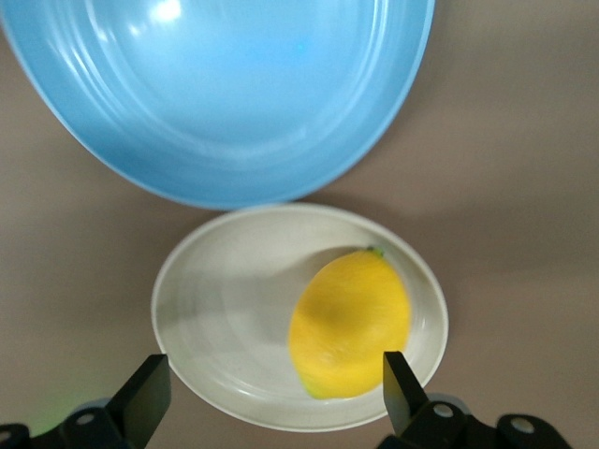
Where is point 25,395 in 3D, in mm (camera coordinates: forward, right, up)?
(327, -252, -154)

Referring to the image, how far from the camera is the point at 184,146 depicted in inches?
7.90

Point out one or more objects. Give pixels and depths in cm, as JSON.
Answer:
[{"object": "beige plate", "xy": [225, 319], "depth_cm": 25.5}]

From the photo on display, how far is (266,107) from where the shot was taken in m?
0.188

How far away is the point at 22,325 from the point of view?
0.943 ft

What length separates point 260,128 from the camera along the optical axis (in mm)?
193

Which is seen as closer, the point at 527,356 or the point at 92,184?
the point at 92,184

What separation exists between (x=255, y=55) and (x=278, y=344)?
7.53 inches

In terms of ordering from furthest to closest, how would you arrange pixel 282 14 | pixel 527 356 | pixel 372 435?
pixel 372 435
pixel 527 356
pixel 282 14

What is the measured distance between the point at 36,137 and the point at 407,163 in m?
0.221

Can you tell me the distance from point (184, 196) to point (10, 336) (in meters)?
0.226

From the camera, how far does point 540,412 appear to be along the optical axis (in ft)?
0.923

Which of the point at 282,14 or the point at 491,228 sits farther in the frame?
the point at 491,228

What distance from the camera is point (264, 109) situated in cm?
18.8

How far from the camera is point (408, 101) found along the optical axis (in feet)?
0.625

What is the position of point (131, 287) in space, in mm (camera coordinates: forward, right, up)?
(260, -123, -45)

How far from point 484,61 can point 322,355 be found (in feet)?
0.558

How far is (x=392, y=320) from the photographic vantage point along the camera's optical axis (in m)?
0.191
